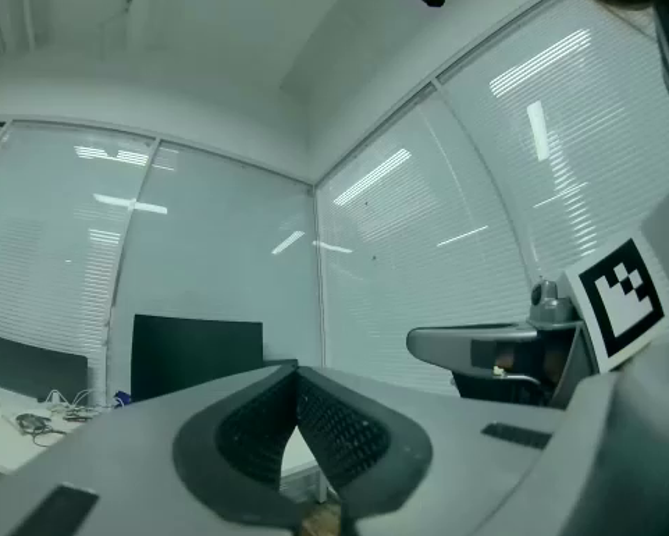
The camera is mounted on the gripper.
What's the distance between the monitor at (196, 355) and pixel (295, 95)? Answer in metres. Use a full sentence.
The distance separating the monitor at (196, 355) and pixel (295, 95) is roughly 2.631 m.
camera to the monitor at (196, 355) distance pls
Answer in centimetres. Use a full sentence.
The distance from the camera to the monitor at (196, 355) is 73.0 cm.
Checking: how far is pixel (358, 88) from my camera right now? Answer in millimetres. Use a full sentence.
Pixel (358, 88) sits 1434 mm from the camera.
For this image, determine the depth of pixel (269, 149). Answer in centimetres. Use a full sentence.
In camera coordinates, pixel (269, 149) has a depth of 147.3 cm.
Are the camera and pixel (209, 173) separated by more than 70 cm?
Yep
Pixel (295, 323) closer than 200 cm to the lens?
Yep
